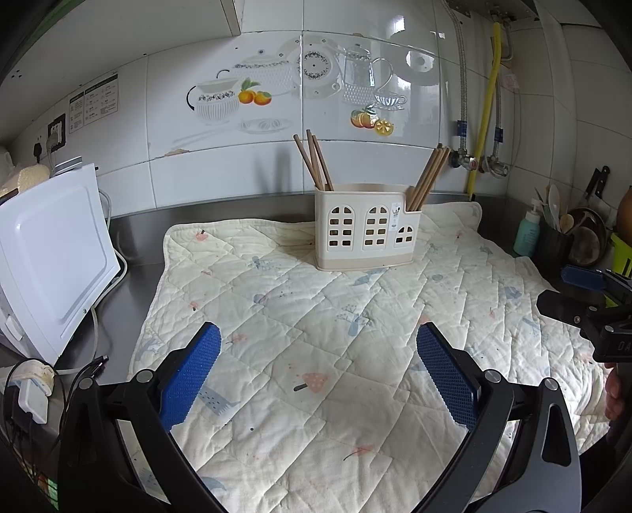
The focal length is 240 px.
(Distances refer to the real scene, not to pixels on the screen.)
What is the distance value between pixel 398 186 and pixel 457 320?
27.1 centimetres

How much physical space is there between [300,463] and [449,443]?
138 millimetres

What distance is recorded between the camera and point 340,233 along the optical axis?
406 millimetres

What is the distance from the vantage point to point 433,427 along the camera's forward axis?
17.2 centimetres

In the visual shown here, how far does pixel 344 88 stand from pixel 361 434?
0.556 metres

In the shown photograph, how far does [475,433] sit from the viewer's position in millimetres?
40

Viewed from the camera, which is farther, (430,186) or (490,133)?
(490,133)

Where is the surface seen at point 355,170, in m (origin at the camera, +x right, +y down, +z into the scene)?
(0.079, -0.183, 0.500)

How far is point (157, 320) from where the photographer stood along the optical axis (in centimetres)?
29.9

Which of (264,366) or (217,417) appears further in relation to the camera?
(264,366)

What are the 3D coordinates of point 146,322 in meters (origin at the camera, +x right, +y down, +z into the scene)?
(-0.263, 0.102, 0.293)

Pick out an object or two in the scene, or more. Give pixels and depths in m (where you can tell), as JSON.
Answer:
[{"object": "quilted mat", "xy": [316, 315], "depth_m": 0.327}, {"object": "cream plastic utensil holder", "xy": [365, 229], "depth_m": 0.405}, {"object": "white appliance", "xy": [47, 257]}]

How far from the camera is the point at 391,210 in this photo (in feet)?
1.295

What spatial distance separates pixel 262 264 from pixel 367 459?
1.195ft

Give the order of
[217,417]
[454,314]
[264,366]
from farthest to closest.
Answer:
[454,314] > [264,366] > [217,417]

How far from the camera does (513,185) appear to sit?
573 mm

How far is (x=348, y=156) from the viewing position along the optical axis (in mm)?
483

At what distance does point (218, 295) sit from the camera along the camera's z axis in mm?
362
